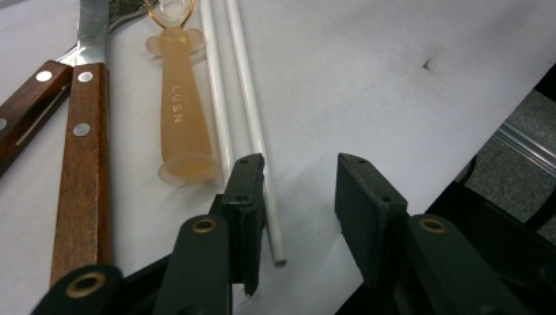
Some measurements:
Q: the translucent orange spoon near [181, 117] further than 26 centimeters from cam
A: nope
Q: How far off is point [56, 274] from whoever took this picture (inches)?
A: 3.4 inches
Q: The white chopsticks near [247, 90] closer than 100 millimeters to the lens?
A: nope
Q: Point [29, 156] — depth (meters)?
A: 0.115 meters
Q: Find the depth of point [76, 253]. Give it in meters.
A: 0.090 meters
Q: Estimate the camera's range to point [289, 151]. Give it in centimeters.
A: 12.5 centimeters
